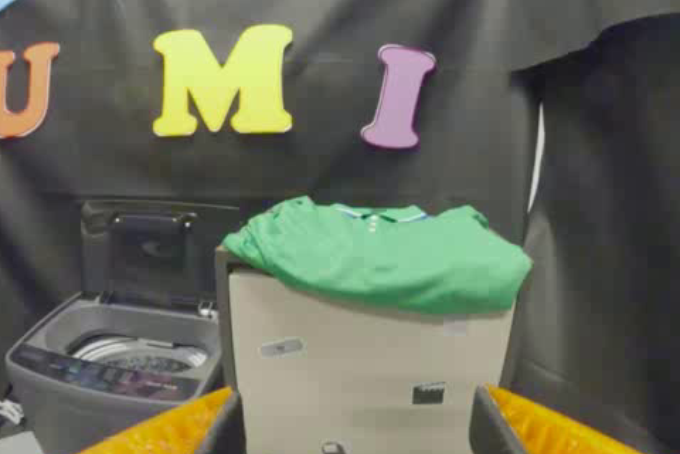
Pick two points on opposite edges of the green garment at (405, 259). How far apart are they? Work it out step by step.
Real span ≈ 35.8 cm
Edges: (225, 250), (529, 266)
Span in pixels = √((529 - 225)² + (266 - 250)²) = 304 px
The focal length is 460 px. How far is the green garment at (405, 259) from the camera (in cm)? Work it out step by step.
Depth = focal length × real span / span in pixels = 460 × 35.8 / 304 = 54.2 cm
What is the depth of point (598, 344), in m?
0.807
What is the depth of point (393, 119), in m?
1.107
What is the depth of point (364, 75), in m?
1.072
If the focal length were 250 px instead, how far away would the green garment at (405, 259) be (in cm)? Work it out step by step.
Depth = focal length × real span / span in pixels = 250 × 35.8 / 304 = 29.4 cm
